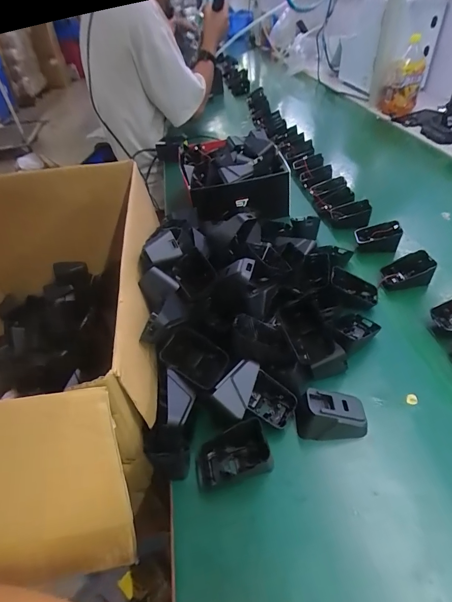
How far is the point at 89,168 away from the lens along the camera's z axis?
638 millimetres

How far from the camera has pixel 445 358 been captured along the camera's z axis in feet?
1.369

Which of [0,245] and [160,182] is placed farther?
[160,182]

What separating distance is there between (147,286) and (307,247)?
257 millimetres

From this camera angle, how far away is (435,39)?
1.251 metres

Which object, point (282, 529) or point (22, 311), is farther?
point (22, 311)

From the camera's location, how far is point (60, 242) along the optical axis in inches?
28.38

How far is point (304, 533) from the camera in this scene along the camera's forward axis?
0.970 feet

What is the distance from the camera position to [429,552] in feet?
0.904

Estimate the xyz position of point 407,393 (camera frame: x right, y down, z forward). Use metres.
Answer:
(0.197, 0.101, 0.379)

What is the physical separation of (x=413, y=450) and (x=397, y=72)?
1175mm

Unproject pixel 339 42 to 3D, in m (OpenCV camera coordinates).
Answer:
(0.493, -1.127, 1.520)

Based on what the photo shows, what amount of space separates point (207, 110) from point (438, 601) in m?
1.405

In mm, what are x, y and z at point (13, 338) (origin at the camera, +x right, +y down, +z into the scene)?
(-448, 79, 736)

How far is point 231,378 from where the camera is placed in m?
0.355

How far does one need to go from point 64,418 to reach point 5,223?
55.8 centimetres

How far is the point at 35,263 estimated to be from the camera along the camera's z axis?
74.6 cm

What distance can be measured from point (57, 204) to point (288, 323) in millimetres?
506

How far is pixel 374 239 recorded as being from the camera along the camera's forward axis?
0.582m

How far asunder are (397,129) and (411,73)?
0.533 ft

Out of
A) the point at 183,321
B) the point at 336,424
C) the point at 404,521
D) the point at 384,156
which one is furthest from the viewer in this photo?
the point at 384,156

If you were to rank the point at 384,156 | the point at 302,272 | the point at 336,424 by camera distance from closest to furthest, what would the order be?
the point at 336,424 → the point at 302,272 → the point at 384,156

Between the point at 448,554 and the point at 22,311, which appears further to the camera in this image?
the point at 22,311
